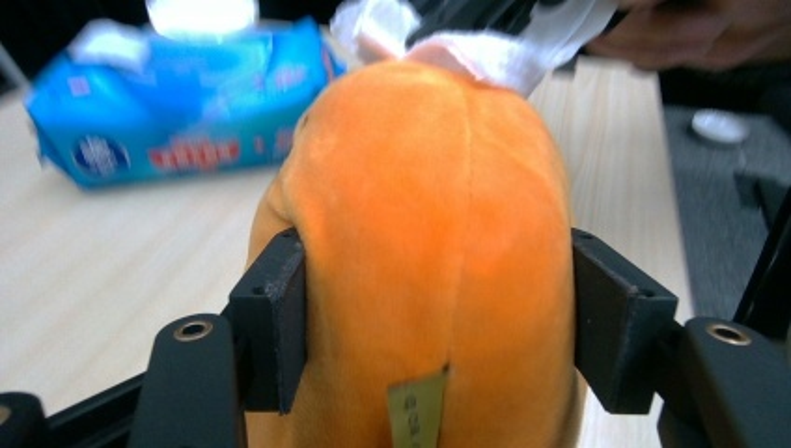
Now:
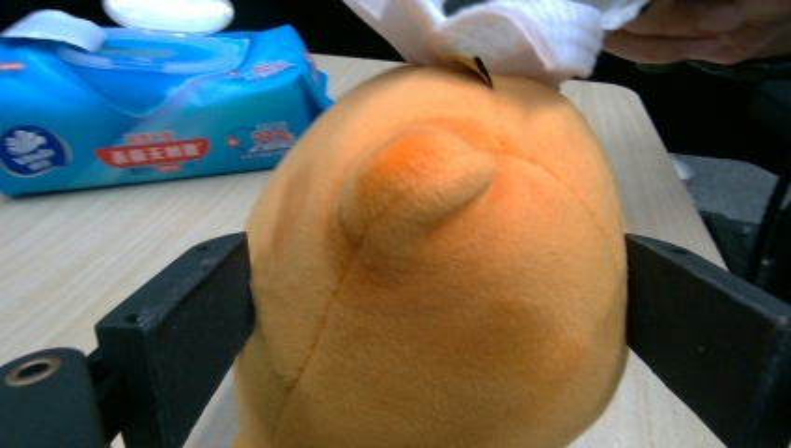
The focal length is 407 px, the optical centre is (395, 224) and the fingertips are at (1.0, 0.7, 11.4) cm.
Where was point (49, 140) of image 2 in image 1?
[111, 146]
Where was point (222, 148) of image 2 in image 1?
[250, 149]
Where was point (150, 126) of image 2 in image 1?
[190, 131]
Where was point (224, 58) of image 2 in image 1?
[251, 64]
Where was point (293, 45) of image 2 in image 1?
[311, 44]
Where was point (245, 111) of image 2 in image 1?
[269, 116]
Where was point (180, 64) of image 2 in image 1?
[213, 74]
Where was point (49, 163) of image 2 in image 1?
[112, 164]
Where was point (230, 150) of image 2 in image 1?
[256, 150]
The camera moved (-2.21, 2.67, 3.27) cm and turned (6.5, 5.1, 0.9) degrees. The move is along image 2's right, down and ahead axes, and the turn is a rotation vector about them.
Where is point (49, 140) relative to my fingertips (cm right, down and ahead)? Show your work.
Same point in image 1: (111, 146)
Lens distortion: small
Without the rotation = (111, 146) rotated by (-6.5, -5.1, -0.9) degrees = (57, 194)
Disparity in y = 194 − 140 = 54 px
Pixels from centre = 194 − 224 = -30 px
Depth = (focal length × move down − pixels from centre × move ahead) / disparity = (407 × 2.67 − (-30) × 3.27) / 54 = (1086.69 − (-98.1)) / 54 = 1184.79 / 54 = 21.9 cm
Right of the camera ≈ -18.9 cm
Down from the camera ≈ -4.6 cm
From the fingertips = (right, down, depth) − fingertips = (-18.9, -4.6, 21.9) − (1.0, 0.7, 11.4) = (-19.9, -5.3, 10.5) cm
Between the fingers? no
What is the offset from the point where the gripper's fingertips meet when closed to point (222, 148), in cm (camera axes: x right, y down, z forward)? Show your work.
Same point in image 1: (250, 149)
Lens distortion: small
Without the rotation = (250, 149) rotated by (-6.5, -5.1, -0.9) degrees = (209, 197)
Disparity in y = 197 − 148 = 49 px
Pixels from centre = 197 − 224 = -27 px
Depth = (focal length × move down − pixels from centre × move ahead) / disparity = (407 × 2.67 − (-27) × 3.27) / 49 = (1086.69 − (-88.29)) / 49 = 1174.98 / 49 = 24.0 cm
Right of the camera = (x − centre x) × depth / focal length = (222 − 395) × 24.0 / 407 = -10.2 cm
Down from the camera = (y − centre y) × depth / focal length = (148 − 224) × 24.0 / 407 = -4.5 cm
From the fingertips = (right, down, depth) − fingertips = (-10.2, -4.5, 24.0) − (1.0, 0.7, 11.4) = (-11.2, -5.2, 12.6) cm
Between the fingers? no
